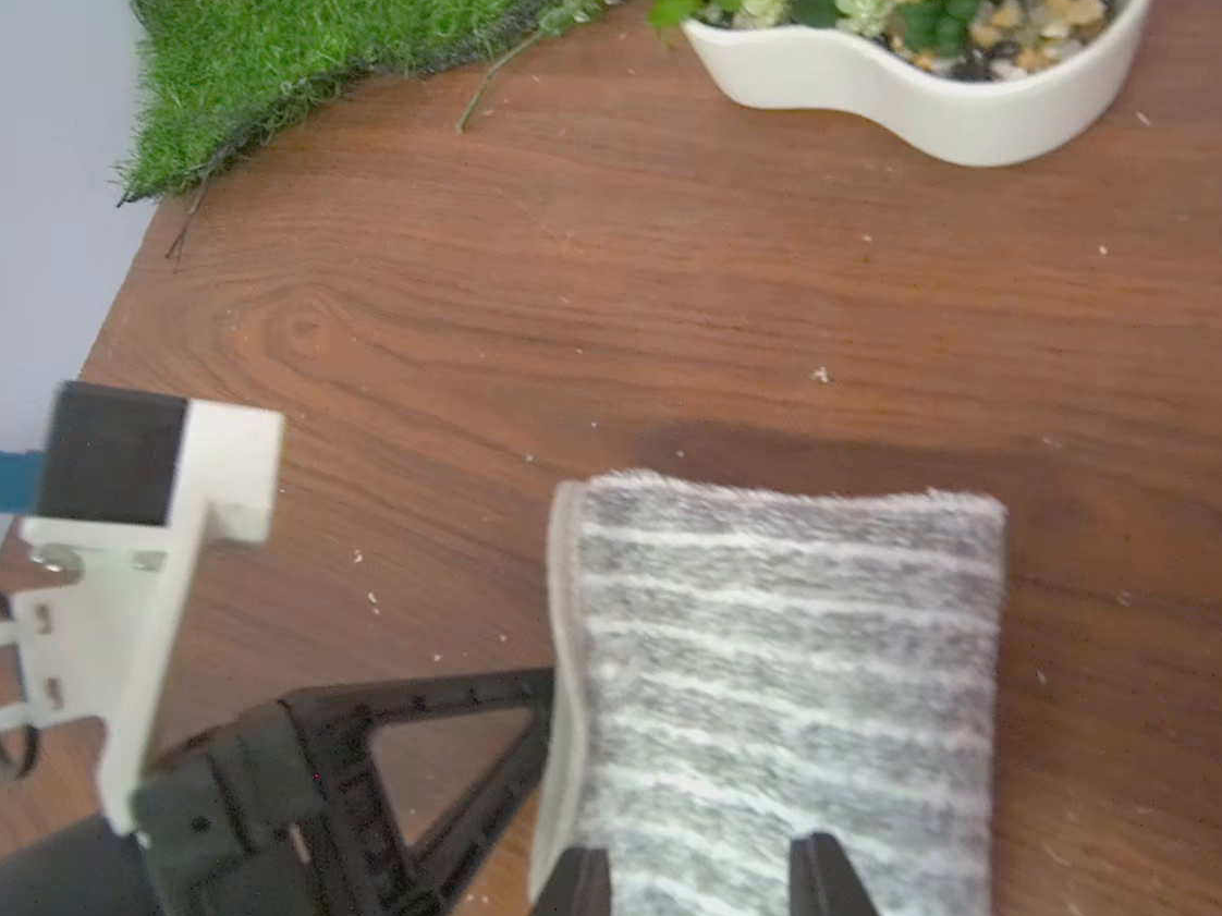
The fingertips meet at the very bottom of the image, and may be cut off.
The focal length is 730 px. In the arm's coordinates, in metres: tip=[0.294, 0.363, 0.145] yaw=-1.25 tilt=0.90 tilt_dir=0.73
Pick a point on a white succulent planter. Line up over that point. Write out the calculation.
White succulent planter: at (981, 124)
Where the gripper would land: (856, 815)
Gap right in the picture: about 0.052 m
Gap up in the picture: about 0.178 m
Picture right, in the arm's axes = (cos(yaw), sin(yaw)) = (cos(-1.25), sin(-1.25)) = (0.315, -0.949)
Picture up, in the arm's axes = (-sin(yaw), cos(yaw)) = (0.949, 0.315)
Move = gap right * picture right + gap up * picture up = 0.052 * (0.315, -0.949) + 0.178 * (0.949, 0.315) = (0.185, 0.007) m
Target = tip + move = (0.294, 0.363) + (0.185, 0.007) = (0.479, 0.370) m
Distance to move = sqrt(0.185^2 + 0.007^2) = 0.185 m
Lined up before the move (within 0.02 m)? 0.185 >= 0.02, so no
